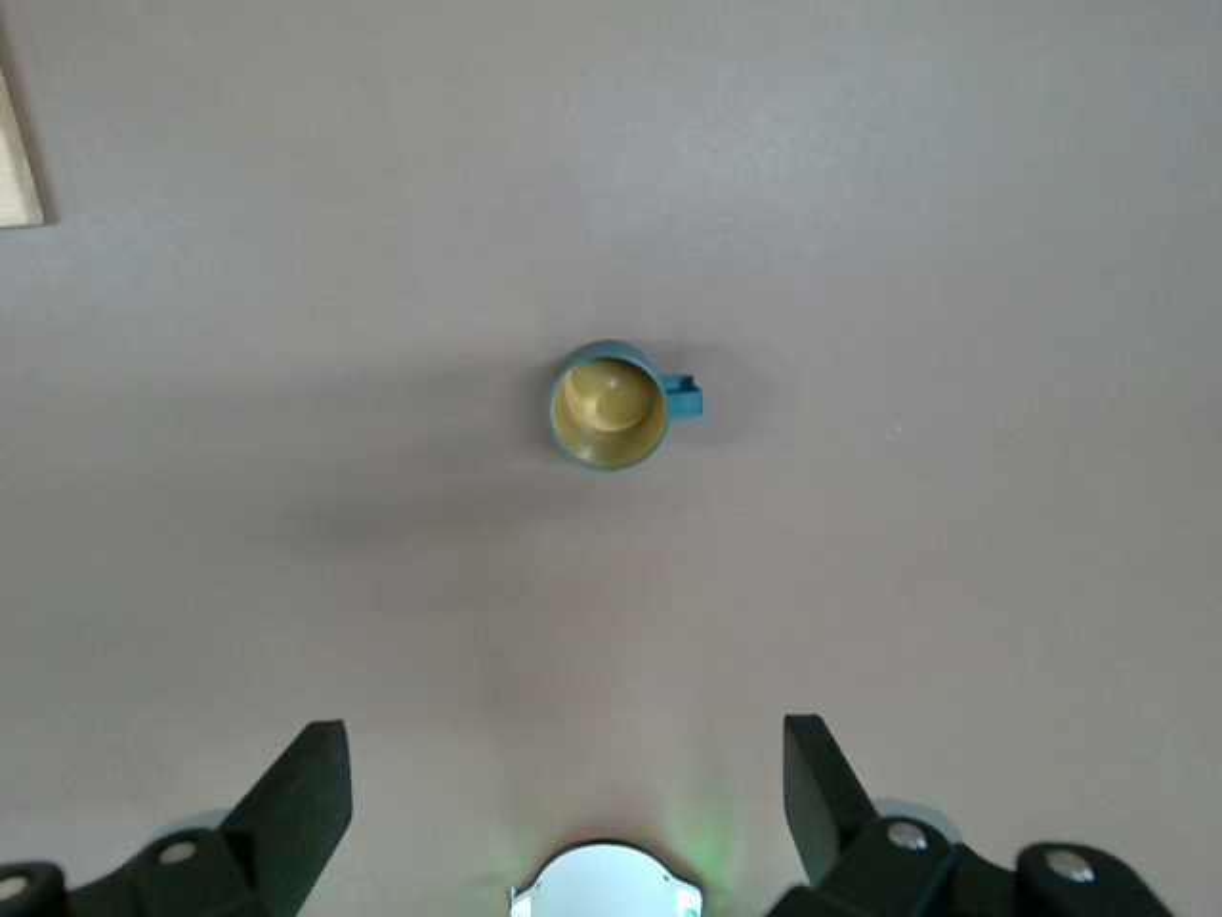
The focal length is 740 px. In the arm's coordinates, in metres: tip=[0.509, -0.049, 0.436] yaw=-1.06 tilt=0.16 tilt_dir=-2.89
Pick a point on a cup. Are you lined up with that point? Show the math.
Cup: pixel (613, 405)
Going straight down, the gripper lands at: (618, 389)
Error right in the image ≈ -0.004 m
Error up in the image ≈ -0.013 m
Image right, in the arm's axes = (cos(yaw), sin(yaw)) = (cos(-1.06), sin(-1.06)) = (0.489, -0.872)
Image up, in the arm's axes = (-sin(yaw), cos(yaw)) = (0.872, 0.489)
Move = error right × image right + error up × image up = -0.004 × (0.489, -0.872) + (-0.013) × (0.872, 0.489) = (-0.013, -0.003) m
Goal = tip + move = (0.509, -0.049) + (-0.013, -0.003) = (0.496, -0.052) m
Length of the move = √((-0.013)² + (-0.003)²) = 0.013 m
Lined up (within 0.02 m)? 0.013 < 0.02, so yes
